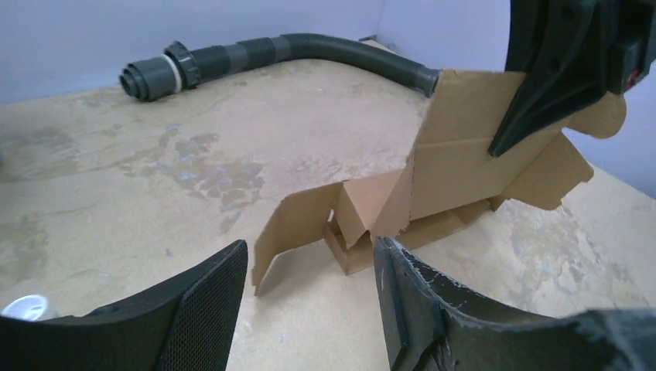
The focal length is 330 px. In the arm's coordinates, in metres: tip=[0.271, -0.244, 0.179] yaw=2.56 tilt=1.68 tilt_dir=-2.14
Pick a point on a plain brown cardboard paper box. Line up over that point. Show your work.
Plain brown cardboard paper box: pixel (418, 202)
Spot straight below the gripper: below the picture
Gap right in the picture ~ 0.085 m
Gap up in the picture ~ 0.093 m
Picture right, in the arm's axes = (cos(yaw), sin(yaw)) = (cos(2.56), sin(2.56)) = (-0.836, 0.549)
Picture up, in the arm's axes = (-sin(yaw), cos(yaw)) = (-0.549, -0.836)
Move = gap right * picture right + gap up * picture up = 0.085 * (-0.836, 0.549) + 0.093 * (-0.549, -0.836) = (-0.122, -0.031) m
New position = tip + move = (0.271, -0.244) + (-0.122, -0.031) = (0.149, -0.275) m
Distance to move = sqrt((-0.122)**2 + (-0.031)**2) = 0.126 m
Lined up already (within 0.02 m)? 0.126 >= 0.02, so no
